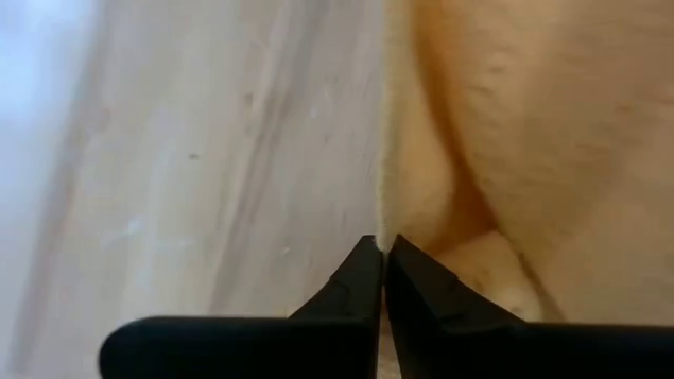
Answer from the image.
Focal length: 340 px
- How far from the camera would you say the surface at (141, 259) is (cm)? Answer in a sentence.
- The range from the camera to the surface at (141, 259) is 17.6 centimeters.
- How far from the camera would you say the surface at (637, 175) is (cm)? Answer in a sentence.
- The range from the camera to the surface at (637, 175) is 14.0 centimeters.
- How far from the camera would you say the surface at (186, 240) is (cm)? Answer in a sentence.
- The range from the camera to the surface at (186, 240) is 17.3 centimeters.
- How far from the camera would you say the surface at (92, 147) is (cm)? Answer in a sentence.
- The range from the camera to the surface at (92, 147) is 18.2 centimeters.
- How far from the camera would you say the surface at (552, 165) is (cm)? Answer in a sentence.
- The range from the camera to the surface at (552, 165) is 14.6 centimeters.
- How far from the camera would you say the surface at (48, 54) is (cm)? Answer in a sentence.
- The range from the camera to the surface at (48, 54) is 18.8 centimeters.
